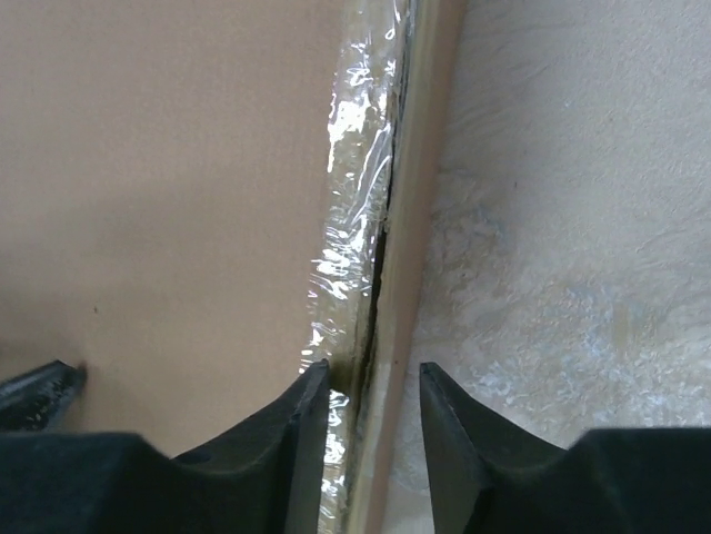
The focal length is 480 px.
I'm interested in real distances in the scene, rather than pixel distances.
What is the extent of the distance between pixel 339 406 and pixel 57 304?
13.0cm

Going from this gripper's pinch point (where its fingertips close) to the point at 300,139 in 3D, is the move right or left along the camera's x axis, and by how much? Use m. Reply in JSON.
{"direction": "left", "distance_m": 0.024}

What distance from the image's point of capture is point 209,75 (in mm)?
169

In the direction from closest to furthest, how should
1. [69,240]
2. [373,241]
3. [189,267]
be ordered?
[373,241]
[189,267]
[69,240]

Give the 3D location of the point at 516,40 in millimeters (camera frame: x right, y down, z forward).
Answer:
(60, -84, 176)

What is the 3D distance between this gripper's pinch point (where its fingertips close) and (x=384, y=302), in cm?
1.8

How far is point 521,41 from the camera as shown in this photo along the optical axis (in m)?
0.176

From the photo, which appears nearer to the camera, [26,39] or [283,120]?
[283,120]

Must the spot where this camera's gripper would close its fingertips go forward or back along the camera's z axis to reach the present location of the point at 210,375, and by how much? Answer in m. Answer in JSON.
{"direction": "forward", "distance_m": 0.028}

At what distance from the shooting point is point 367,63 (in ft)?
0.464

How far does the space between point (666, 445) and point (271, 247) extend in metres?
0.140

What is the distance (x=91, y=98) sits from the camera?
0.611 feet

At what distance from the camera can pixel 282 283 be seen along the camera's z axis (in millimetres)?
161

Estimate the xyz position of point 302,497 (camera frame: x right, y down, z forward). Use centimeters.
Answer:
(-0.9, 4.0, 8.4)

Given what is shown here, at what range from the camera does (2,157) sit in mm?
206

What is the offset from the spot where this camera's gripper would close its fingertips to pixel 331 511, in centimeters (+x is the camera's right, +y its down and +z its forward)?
(-1.5, 5.5, 1.7)

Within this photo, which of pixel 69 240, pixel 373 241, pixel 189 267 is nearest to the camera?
pixel 373 241

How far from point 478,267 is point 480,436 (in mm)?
120

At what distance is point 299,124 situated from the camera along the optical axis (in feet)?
0.517

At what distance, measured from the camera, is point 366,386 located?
0.155 m

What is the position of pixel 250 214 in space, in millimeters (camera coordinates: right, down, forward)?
(-35, -18, 164)

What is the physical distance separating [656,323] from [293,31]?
6.35 inches

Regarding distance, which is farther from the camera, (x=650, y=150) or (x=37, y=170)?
(x=37, y=170)

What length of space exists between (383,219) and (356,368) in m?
0.048

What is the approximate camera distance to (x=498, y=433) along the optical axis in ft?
0.265

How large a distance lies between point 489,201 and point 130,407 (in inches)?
6.41

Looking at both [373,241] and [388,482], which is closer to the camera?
[373,241]
